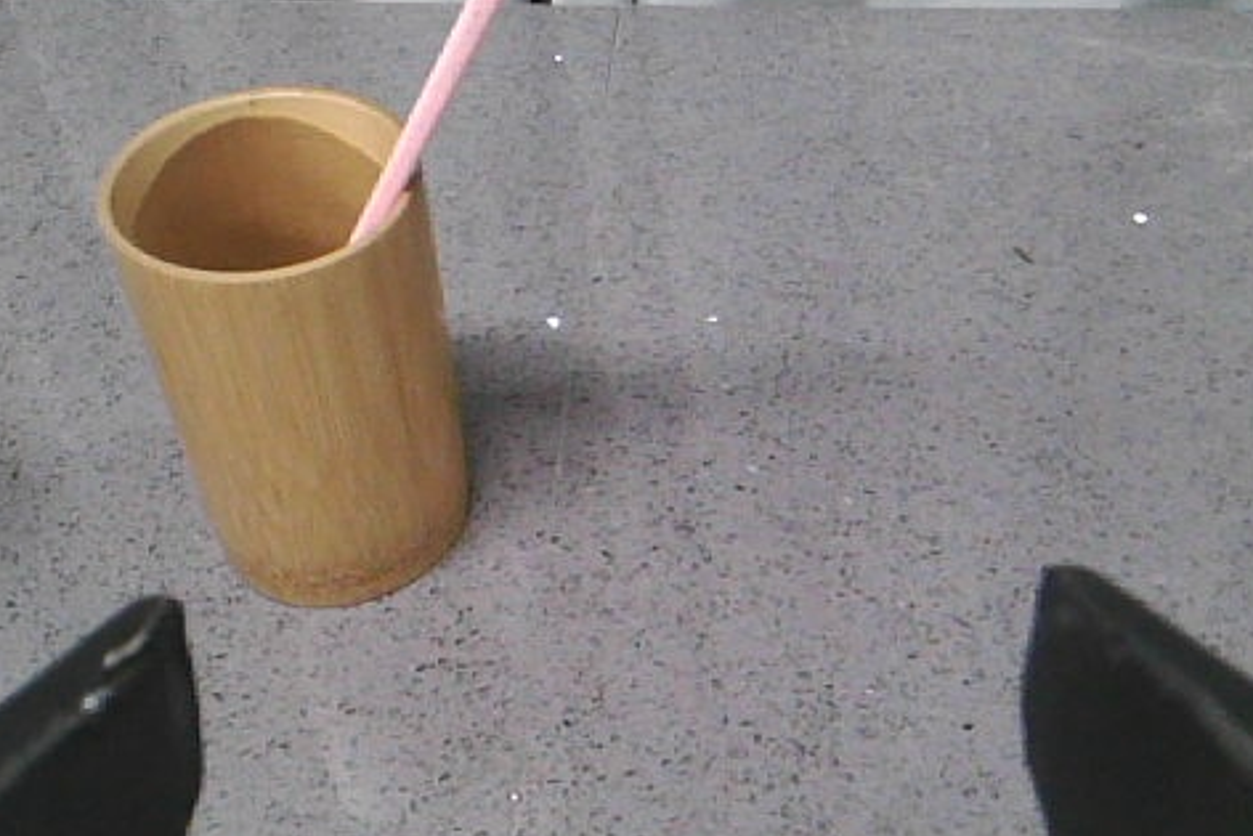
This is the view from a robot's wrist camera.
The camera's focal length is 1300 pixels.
Operator: If I add a logo on one half, which half keeps it off the yellow-brown bamboo holder located at (295, 356), right or left?
Robot: Right.
Operator: Sliding the yellow-brown bamboo holder located at (295, 356) straight sideways out of the frame, which way is the shorter trip, left or right?
Robot: Left.
